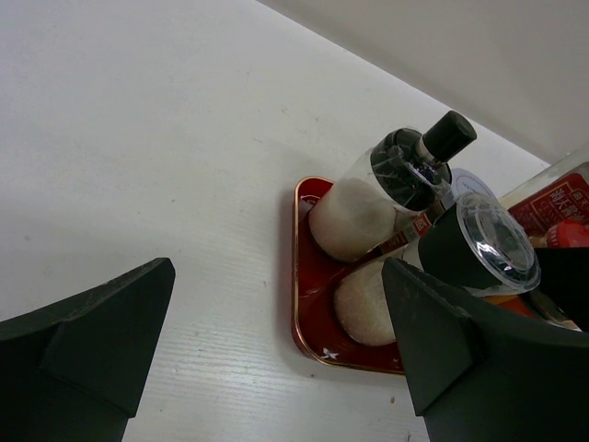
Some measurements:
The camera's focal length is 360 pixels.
Quick one: lateral offset from the jaws to the tray at 319,336? Tell me briefly.
About 29 millimetres to the right.
Based on this wrist cam shot, is the tall bottle at 401,175 left of where the TCP is now? Return a boolean.
False
After going 71 millimetres forward, am I still short of the tall bottle at 401,175? Return a boolean.
True
How far must I push the gripper forward so the fingertips line up with the tray at 319,336? Tell me briefly.
25 millimetres forward.
